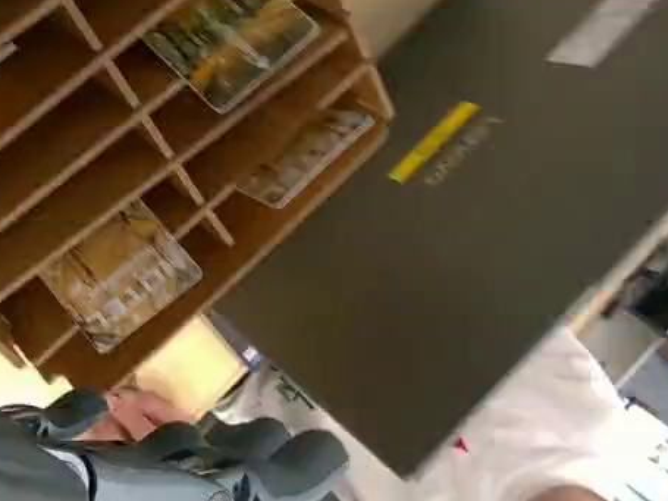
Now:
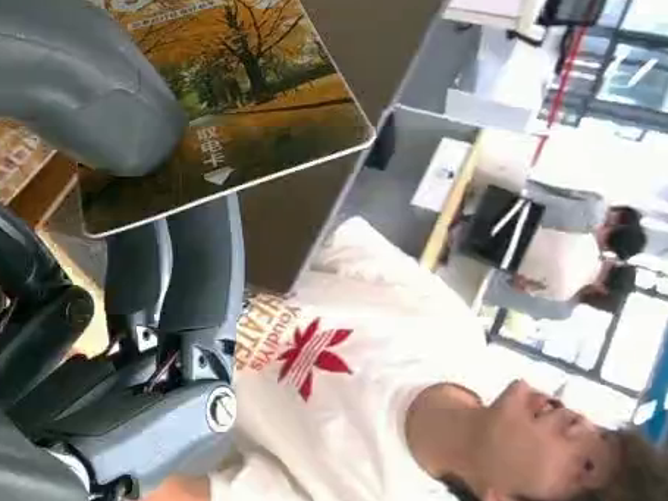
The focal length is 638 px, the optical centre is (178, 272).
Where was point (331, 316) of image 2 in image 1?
hidden
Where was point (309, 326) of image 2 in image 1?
hidden
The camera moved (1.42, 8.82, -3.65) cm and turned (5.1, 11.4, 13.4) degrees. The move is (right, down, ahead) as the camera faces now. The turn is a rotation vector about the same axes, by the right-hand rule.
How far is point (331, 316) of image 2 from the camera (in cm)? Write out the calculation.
Match in image 1: hidden, so can't triangulate
Depth ~ 87.7 cm
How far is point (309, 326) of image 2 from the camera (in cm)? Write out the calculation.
Match in image 1: hidden, so can't triangulate
Depth ~ 88.2 cm
